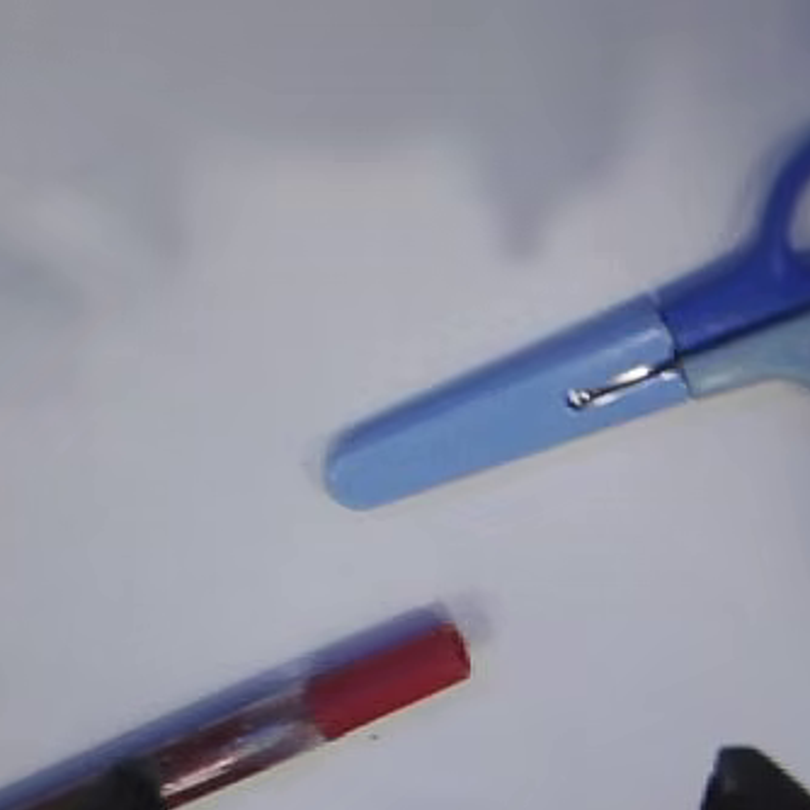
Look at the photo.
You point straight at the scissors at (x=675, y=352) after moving 5cm to the right and 2cm up.
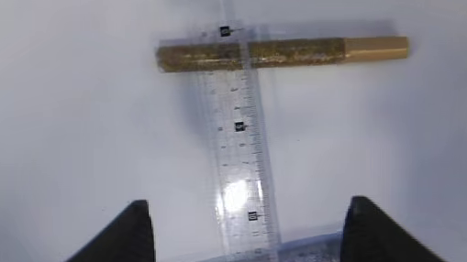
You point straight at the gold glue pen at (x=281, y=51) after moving 2cm to the right and 1cm up.
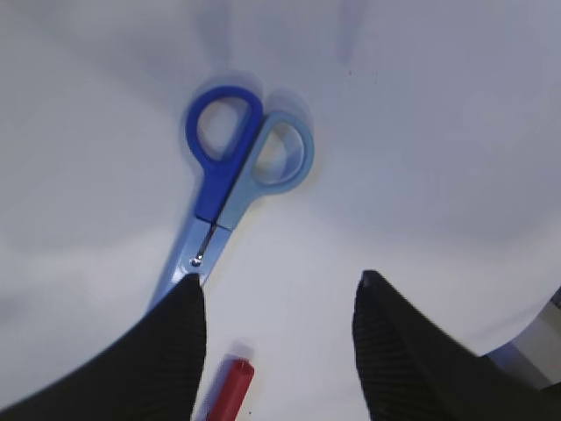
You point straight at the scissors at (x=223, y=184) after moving 2cm to the left and 0cm up.
